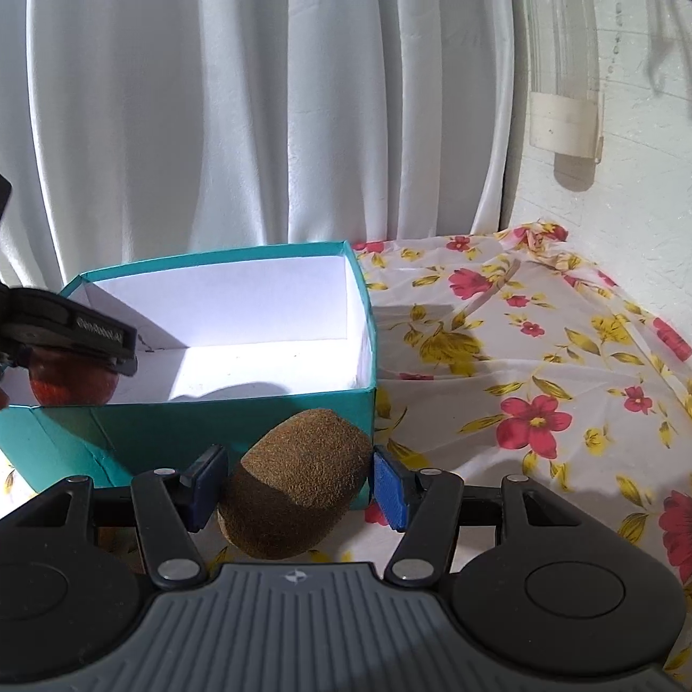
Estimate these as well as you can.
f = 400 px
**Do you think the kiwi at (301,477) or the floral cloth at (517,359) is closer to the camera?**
The kiwi.

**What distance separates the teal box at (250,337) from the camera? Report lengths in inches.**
16.4 in.

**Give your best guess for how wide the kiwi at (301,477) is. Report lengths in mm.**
37 mm.

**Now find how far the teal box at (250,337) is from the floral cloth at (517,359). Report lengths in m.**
0.279 m.

